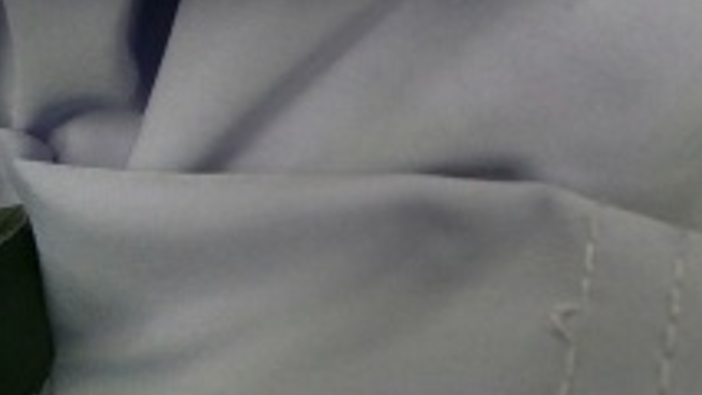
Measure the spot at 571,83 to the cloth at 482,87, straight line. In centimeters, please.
1.0cm

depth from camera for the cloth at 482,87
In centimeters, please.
8.0cm

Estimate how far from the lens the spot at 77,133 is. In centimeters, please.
9.0cm

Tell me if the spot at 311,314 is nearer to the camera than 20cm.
Yes

